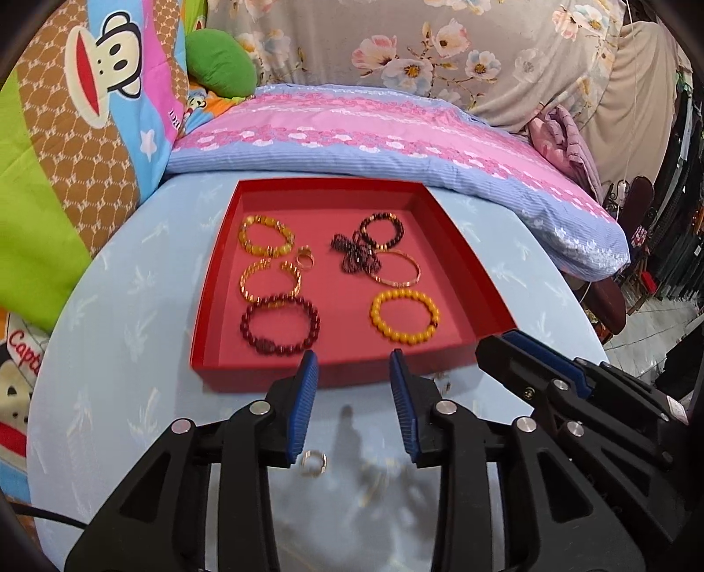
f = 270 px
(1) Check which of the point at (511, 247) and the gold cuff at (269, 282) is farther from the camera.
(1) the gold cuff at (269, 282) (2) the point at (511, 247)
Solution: 2
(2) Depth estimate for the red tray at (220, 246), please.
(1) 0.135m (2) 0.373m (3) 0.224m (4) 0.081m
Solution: 3
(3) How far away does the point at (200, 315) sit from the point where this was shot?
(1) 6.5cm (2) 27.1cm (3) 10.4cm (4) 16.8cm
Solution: 4
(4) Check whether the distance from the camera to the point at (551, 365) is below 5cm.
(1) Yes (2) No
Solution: 2
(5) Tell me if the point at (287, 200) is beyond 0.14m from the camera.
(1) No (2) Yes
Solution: 2
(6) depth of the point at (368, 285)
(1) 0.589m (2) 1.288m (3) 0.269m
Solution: 3
